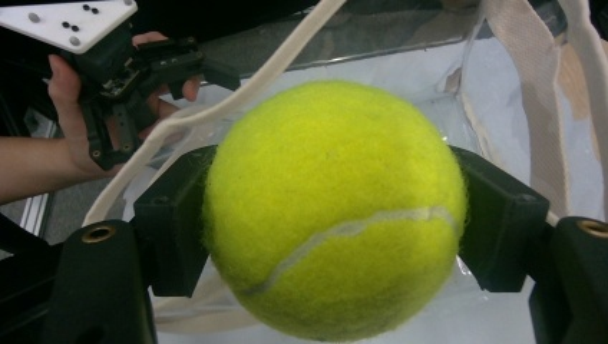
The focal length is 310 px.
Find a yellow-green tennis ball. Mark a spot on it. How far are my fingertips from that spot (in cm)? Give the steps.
Where the fingertips would meet: pixel (328, 189), depth: about 11.2 cm
Yellow-green tennis ball: pixel (334, 208), depth: about 6.6 cm
Ahead = object depth - fingertip depth = 6.6 - 11.2 = -4.6 cm
Right of the fingertips: about -0.2 cm
Down from the fingertips: about 0.1 cm
Straight-line distance = sqrt(ahead^2 + right^2 + down^2) = sqrt((-4.6)^2 + (-0.2)^2 + 0.1^2) = 4.6 cm
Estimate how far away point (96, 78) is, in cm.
25.3
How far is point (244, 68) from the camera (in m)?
1.234
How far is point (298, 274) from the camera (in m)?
0.069
